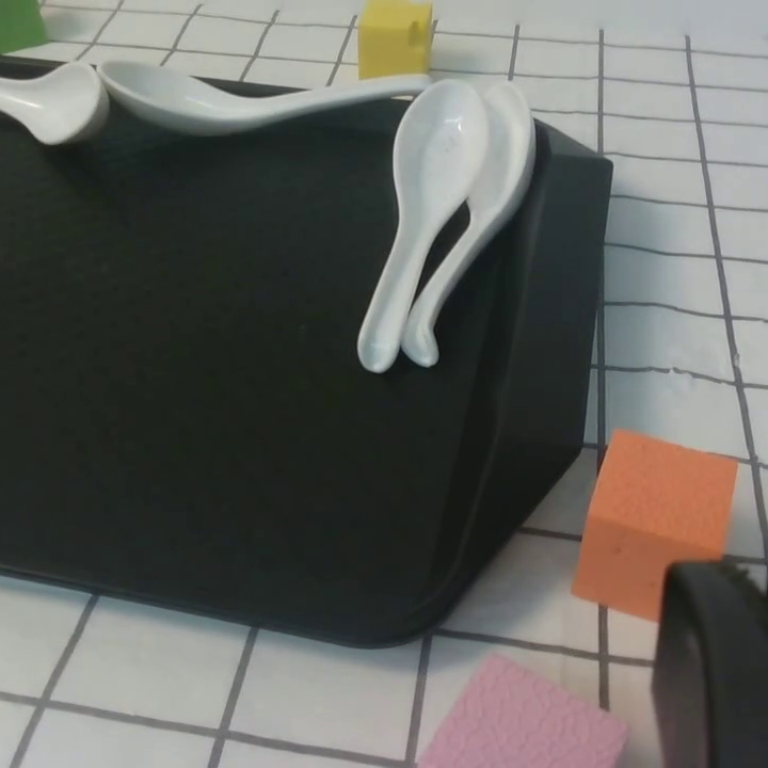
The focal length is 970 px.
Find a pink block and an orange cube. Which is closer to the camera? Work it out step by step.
Pink block: pixel (522, 720), depth ~ 21.8 cm
Orange cube: pixel (650, 516), depth ~ 26.2 cm
Compare the depths: 21.8 < 26.2
Closer: pink block
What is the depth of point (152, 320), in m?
0.376
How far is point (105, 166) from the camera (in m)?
0.457
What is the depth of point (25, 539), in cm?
29.9
